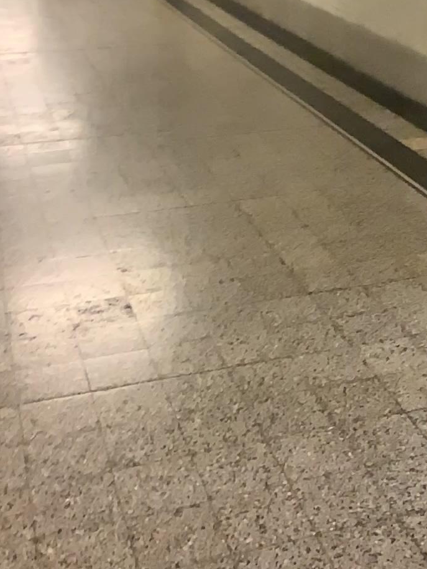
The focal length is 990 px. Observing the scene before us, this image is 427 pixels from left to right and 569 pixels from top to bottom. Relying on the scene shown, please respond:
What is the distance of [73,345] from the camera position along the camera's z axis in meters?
3.12

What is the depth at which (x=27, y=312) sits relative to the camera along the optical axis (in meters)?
3.34

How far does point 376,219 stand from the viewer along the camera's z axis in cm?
397

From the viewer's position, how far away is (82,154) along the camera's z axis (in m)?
4.80

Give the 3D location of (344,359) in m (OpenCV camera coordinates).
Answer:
(0.39, 0.23, 2.97)

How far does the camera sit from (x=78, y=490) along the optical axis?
2456 mm

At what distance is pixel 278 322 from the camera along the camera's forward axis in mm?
3207

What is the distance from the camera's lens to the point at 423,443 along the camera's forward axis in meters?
2.55

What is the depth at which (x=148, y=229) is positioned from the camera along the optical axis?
3.97 m

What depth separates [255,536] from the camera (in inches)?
89.0

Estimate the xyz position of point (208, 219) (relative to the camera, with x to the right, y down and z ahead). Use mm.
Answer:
(-18, -263, 4037)
